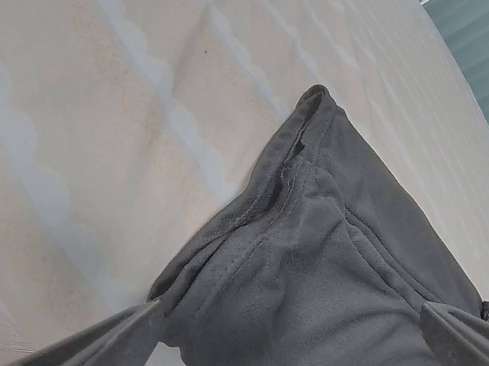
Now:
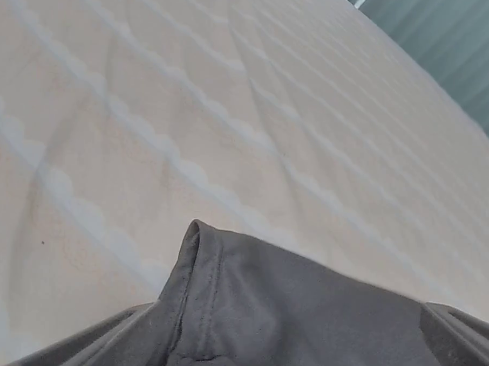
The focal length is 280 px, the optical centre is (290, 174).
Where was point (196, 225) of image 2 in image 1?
[317, 87]
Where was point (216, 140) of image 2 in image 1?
[323, 49]
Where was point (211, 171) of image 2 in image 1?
[319, 66]
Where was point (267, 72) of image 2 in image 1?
[357, 22]
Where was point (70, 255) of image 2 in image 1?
[224, 69]
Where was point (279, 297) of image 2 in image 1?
[360, 162]
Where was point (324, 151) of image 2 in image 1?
[389, 94]
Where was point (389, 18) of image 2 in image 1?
[446, 25]
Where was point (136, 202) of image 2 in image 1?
[272, 59]
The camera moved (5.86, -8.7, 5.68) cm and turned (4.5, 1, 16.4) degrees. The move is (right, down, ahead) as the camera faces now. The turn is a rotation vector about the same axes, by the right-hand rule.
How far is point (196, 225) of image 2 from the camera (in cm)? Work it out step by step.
In image 1: (317, 87)
Lens distortion: small
With the camera's turn undone = (317, 87) rotated by (-4.5, -1, -16.4) degrees = (290, 107)
Shift in y = 107 - 225 = -118 px
Pixels from centre = 107 - 174 = -67 px
Depth = (focal length * move down - pixels from centre * move ahead) / shift = (280 * (-8.7) - (-67) * 5.68) / (-118) = (-2436 - (-380.56)) / (-118) = -2055.44 / (-118) = 17.4 cm
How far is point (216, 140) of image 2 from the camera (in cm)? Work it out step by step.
In image 1: (323, 49)
Lens distortion: too large to triangulate
Depth by eye: about 23.8 cm
